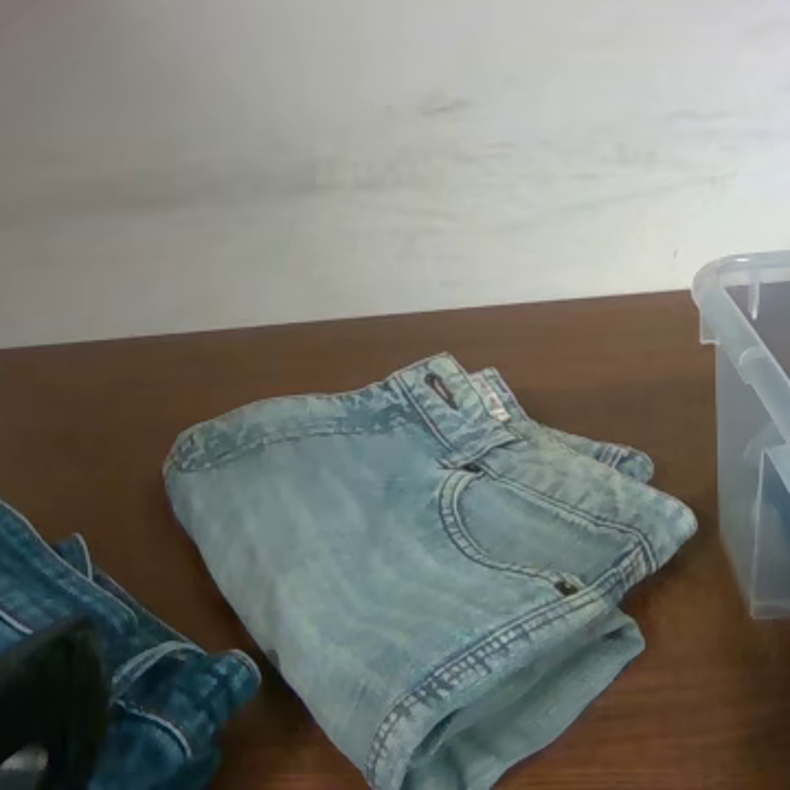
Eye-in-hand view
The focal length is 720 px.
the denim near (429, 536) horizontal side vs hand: left
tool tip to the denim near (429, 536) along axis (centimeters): 20.4
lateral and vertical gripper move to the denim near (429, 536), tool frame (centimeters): left: 1.4, down: 13.6
